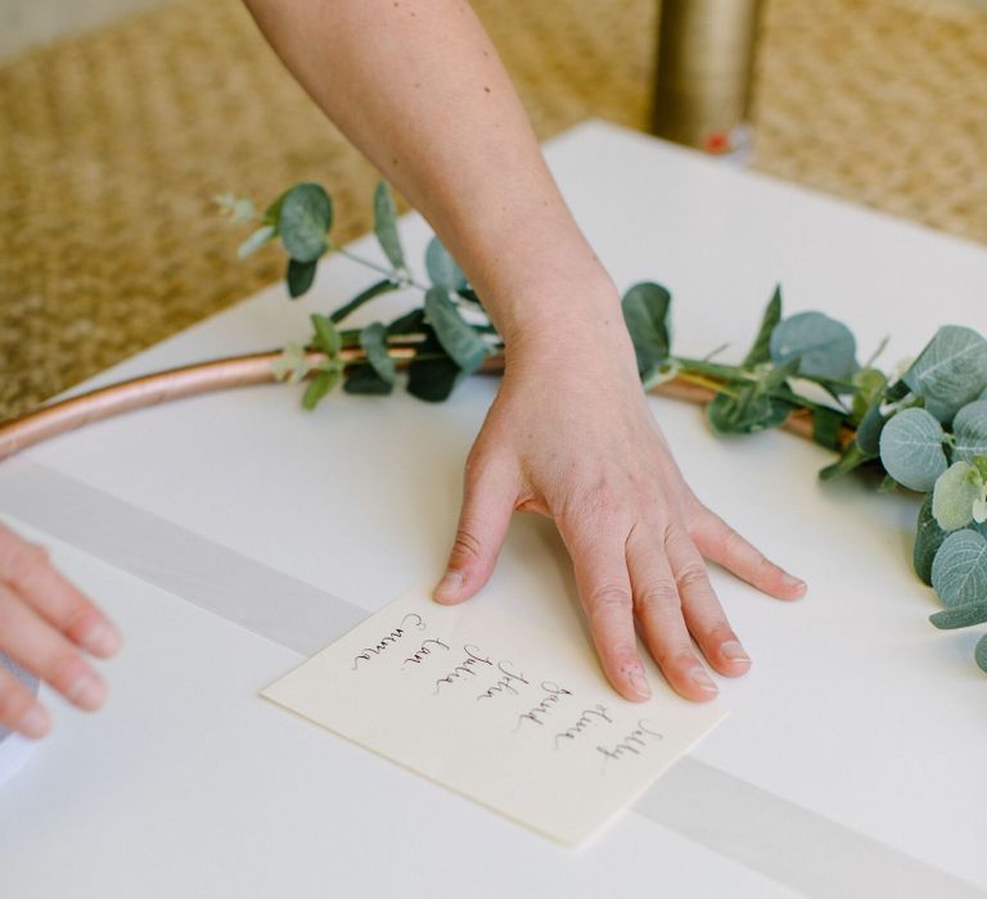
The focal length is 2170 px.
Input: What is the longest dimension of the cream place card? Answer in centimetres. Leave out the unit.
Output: 14.2
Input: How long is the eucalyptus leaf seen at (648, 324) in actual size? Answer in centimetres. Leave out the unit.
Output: 4.2
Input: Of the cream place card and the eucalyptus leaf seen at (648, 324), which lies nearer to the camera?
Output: cream place card
